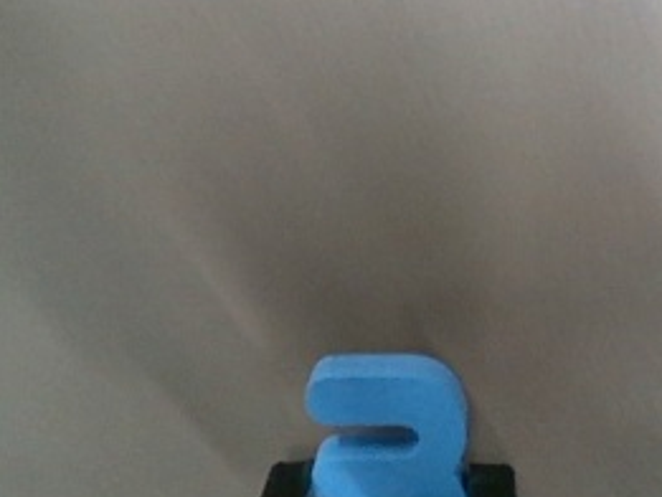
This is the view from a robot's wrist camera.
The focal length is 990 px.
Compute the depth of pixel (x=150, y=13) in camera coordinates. Approximately 15.6cm.
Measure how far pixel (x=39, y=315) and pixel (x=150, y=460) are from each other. Approximately 3.1cm.
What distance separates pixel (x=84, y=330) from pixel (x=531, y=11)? Approximately 9.2cm.
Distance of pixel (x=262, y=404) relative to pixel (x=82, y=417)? Approximately 3.2cm.
